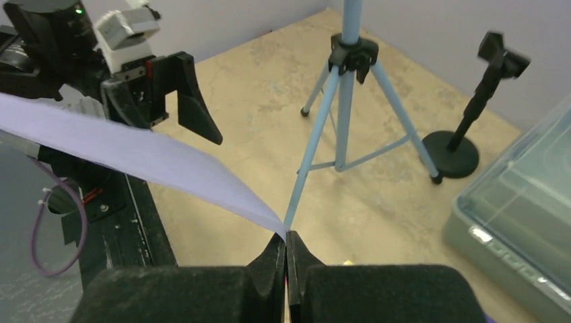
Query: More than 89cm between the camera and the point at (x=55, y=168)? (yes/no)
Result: No.
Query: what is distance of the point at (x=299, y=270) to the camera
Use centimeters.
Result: 8.6cm.
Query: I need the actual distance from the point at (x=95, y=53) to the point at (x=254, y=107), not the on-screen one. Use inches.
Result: 15.2in.
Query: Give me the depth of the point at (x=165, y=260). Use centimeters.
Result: 50.3cm.
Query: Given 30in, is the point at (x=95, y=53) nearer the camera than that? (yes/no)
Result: Yes.
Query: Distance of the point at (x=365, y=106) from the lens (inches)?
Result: 26.4in.
